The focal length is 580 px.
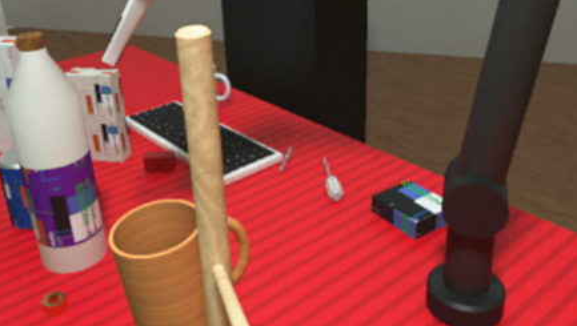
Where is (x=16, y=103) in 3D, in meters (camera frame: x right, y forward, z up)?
(-0.318, 0.664, 0.070)

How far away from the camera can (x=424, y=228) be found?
81.5 centimetres

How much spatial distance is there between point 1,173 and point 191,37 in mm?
626

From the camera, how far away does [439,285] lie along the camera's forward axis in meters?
0.680

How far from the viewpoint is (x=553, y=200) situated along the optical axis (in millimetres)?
2224

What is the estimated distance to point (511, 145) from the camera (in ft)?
1.884

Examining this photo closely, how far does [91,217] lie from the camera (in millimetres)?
760

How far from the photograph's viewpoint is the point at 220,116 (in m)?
1.211

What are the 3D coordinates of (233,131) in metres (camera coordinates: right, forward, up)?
(-0.105, 1.111, 0.062)

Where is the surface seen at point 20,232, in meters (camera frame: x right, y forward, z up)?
(-0.396, 0.857, -0.102)

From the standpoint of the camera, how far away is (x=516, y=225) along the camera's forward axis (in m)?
0.838

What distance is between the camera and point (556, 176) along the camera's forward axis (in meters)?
2.376

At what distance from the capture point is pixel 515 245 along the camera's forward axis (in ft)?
2.619

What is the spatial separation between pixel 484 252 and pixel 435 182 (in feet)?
1.047
